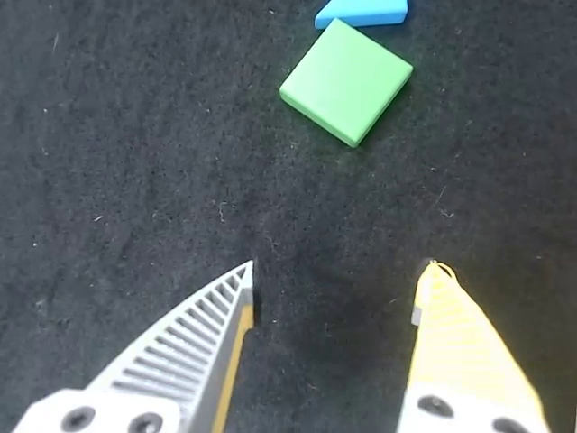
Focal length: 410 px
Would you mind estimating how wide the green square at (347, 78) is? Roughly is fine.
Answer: ~36 millimetres
